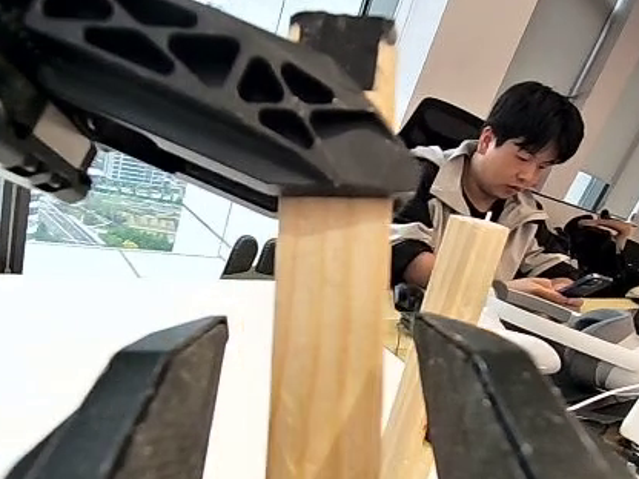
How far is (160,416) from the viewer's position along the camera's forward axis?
64 mm

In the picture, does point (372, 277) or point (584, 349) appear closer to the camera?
point (372, 277)

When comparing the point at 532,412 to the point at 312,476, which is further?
the point at 312,476

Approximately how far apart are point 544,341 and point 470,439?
27.46 inches

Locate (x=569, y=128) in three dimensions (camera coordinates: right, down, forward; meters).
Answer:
(0.572, -0.251, 1.113)

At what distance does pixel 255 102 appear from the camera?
97mm

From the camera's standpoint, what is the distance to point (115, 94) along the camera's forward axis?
94 millimetres

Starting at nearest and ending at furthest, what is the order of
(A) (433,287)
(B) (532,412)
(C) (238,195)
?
(B) (532,412), (C) (238,195), (A) (433,287)

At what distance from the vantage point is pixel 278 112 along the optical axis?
0.309ft

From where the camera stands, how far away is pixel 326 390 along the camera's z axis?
96mm

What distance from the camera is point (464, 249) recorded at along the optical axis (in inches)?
9.19

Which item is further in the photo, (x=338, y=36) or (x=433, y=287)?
(x=433, y=287)

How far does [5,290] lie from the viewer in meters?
0.465

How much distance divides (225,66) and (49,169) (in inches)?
1.73

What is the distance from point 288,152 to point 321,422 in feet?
0.183

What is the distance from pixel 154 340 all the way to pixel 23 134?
5.1 centimetres

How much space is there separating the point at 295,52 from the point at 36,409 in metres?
0.346

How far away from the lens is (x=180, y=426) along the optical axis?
7.0 cm

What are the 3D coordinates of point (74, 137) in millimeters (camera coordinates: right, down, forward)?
(-54, -22, 107)

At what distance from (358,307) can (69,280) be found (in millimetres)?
518

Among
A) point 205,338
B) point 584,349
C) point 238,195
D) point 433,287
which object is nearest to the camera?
point 205,338

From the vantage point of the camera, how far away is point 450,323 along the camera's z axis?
9.4 cm

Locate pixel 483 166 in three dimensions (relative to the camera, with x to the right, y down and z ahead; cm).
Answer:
(41.2, -18.0, 120.6)
